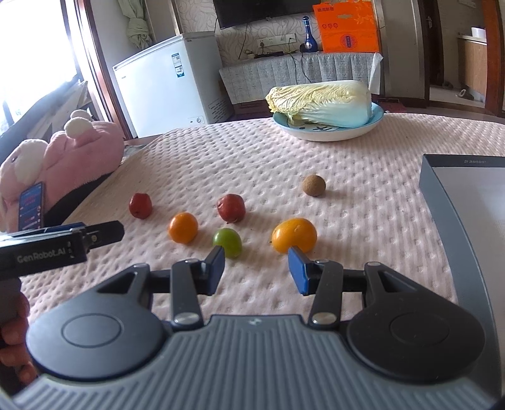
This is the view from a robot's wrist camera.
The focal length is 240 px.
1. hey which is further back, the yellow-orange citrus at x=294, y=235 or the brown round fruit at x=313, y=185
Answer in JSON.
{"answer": "brown round fruit"}
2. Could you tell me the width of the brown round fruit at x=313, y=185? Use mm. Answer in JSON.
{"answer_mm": 27}
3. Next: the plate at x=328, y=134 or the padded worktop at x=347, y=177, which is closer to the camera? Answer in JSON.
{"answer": "padded worktop"}
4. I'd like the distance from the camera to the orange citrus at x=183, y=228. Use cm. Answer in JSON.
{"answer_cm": 23.0}
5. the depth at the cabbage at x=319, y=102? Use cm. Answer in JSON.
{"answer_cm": 35.9}
